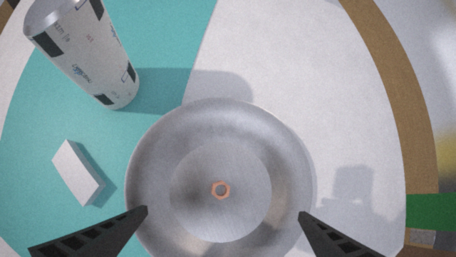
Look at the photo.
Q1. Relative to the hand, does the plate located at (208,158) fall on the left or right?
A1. Left.

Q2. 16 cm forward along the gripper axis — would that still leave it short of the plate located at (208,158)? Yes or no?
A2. No.

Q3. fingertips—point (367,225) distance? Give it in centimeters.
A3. Approx. 26.1 cm.

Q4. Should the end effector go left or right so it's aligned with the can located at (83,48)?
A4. Left.

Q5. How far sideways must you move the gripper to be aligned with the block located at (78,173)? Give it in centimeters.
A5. Left: 14.5 cm.

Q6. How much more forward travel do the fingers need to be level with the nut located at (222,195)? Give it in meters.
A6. Approx. 0.059 m.

